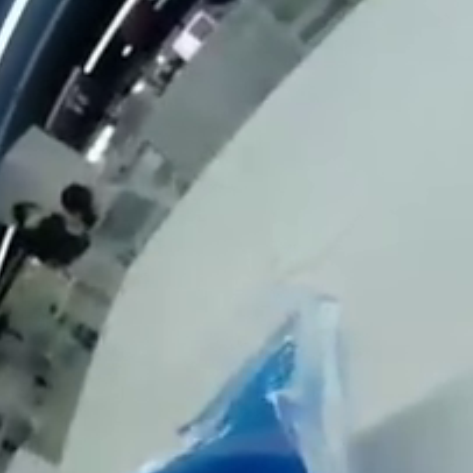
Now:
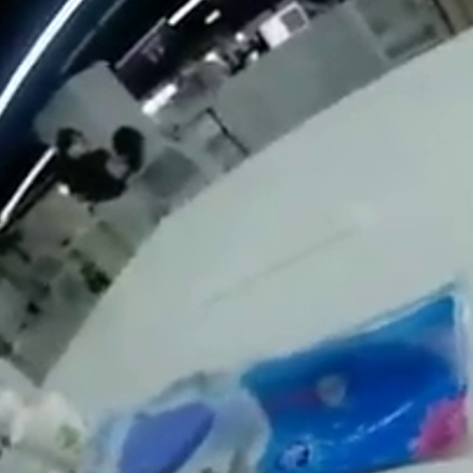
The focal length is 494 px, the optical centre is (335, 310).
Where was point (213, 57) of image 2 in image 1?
[140, 86]
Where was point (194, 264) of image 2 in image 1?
[158, 330]
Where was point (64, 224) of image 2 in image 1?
[45, 292]
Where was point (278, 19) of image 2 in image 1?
[188, 33]
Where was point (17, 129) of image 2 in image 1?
out of view
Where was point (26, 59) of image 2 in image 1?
out of view
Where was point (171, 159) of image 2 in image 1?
[125, 201]
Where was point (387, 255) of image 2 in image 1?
[342, 298]
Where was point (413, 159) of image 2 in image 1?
[347, 160]
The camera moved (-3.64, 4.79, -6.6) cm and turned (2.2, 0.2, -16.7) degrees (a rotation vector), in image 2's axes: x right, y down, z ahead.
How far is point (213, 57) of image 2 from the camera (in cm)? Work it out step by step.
In image 1: (140, 86)
Lens distortion: too large to triangulate
Estimated depth ≈ 339.2 cm
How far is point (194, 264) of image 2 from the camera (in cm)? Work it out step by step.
In image 1: (158, 330)
Lens distortion: too large to triangulate
Estimated depth ≈ 70.3 cm
